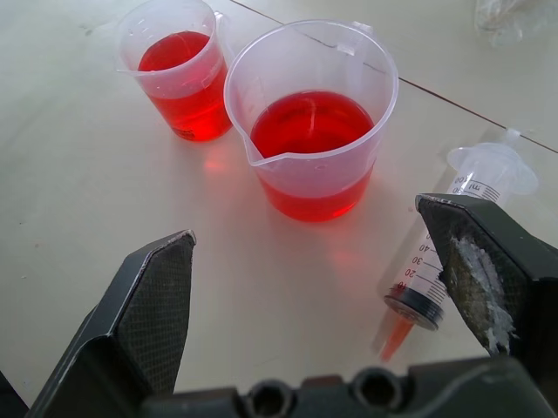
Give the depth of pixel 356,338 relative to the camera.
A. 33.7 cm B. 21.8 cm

B.

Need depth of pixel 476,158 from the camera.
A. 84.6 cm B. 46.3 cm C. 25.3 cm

C.

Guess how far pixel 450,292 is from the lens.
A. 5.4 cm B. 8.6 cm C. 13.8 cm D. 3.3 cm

B.

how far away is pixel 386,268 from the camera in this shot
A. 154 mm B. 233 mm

B.

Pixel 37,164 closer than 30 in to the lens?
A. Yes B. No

A.

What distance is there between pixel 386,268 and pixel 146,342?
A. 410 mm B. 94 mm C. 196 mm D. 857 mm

C.

